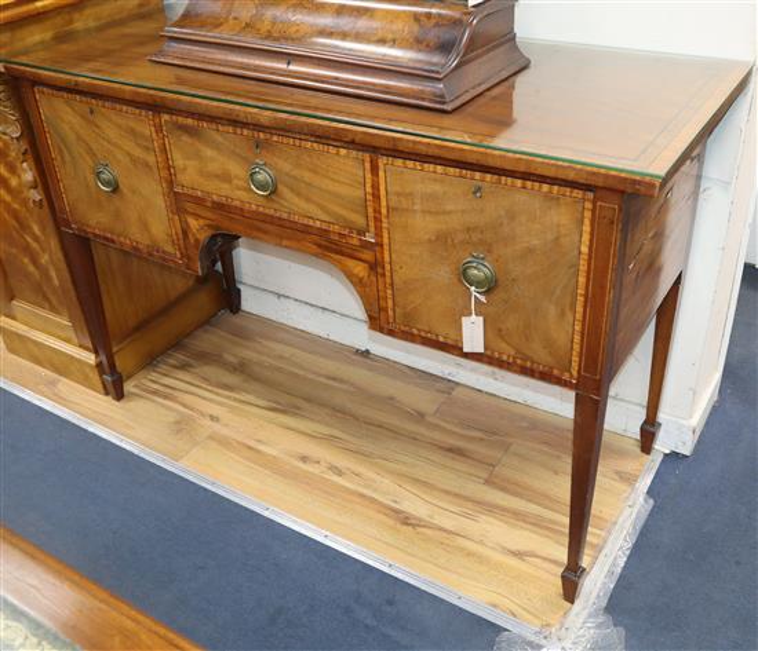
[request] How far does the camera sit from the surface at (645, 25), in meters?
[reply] 2.73 m.
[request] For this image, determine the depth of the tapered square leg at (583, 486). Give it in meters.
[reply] 2.66 m.
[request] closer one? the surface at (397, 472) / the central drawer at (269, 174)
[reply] The central drawer at (269, 174).
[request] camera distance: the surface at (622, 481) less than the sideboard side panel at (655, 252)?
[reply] No.
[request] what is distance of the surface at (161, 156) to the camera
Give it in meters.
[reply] 2.79 m.
